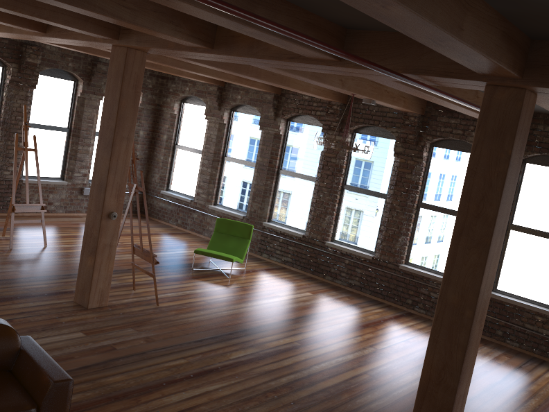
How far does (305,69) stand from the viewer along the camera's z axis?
5.69m

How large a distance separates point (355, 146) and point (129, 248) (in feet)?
15.5

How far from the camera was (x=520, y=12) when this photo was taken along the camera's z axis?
348 centimetres

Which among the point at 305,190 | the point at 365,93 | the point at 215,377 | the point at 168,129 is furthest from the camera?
the point at 168,129

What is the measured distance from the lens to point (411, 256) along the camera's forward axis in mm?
10102

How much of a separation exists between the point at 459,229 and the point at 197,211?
8864 millimetres

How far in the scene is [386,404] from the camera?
6.15 metres

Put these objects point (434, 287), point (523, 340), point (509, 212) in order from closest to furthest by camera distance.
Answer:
point (509, 212) → point (523, 340) → point (434, 287)

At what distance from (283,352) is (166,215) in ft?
23.0

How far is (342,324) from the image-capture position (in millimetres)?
8533

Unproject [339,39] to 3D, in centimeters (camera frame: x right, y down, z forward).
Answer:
(52, -134, 493)

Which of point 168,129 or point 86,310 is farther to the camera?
point 168,129

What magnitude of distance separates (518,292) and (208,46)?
6.00 meters

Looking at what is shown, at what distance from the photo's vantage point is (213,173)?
41.5 ft

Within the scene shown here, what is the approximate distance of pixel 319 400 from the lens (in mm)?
5961

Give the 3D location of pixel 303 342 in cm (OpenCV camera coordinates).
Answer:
(36, 167, 750)

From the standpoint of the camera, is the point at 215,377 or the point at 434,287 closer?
the point at 215,377

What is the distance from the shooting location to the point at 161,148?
44.6ft

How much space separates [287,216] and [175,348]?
540 centimetres

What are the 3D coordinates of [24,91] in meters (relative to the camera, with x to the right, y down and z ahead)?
(-4.54, -2.09, 11.13)

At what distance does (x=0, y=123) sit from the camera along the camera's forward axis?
1103 centimetres

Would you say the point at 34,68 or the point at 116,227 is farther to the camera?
the point at 34,68

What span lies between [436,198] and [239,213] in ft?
13.5
